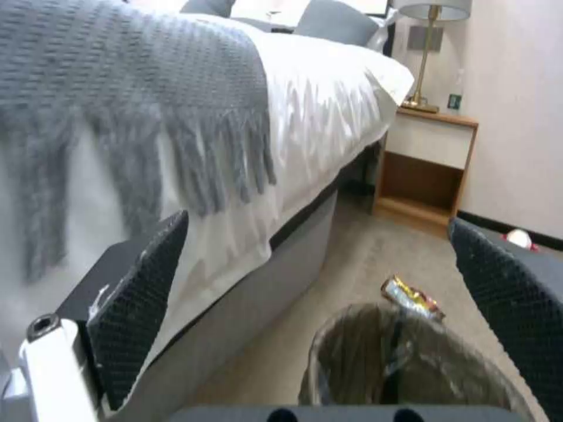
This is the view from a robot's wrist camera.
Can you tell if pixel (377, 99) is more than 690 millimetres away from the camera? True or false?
true
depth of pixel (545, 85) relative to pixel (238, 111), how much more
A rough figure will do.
895 millimetres
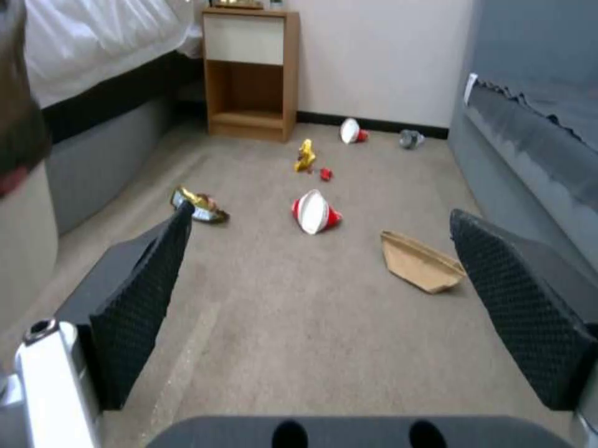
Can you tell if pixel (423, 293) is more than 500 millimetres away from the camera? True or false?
true
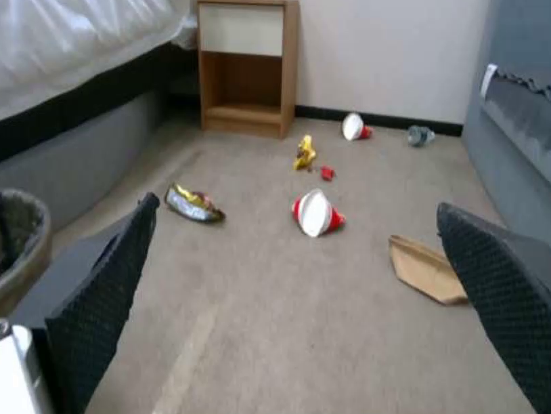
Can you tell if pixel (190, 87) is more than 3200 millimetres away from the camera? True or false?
false
